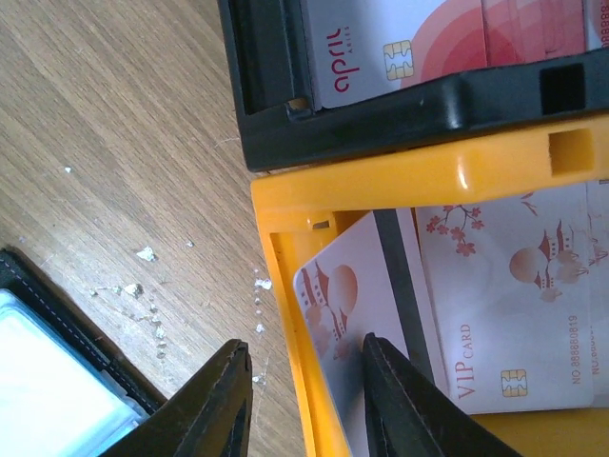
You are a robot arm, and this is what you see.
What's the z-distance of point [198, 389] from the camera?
about 6.7 centimeters
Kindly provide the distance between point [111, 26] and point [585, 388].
about 21.3 centimeters
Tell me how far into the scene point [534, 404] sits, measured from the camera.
about 13.8 centimeters
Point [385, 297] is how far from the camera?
about 10.5 centimeters
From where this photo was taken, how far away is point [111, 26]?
about 12.5 centimeters
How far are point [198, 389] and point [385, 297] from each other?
about 5.8 centimeters
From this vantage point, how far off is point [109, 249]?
about 13.8 centimeters
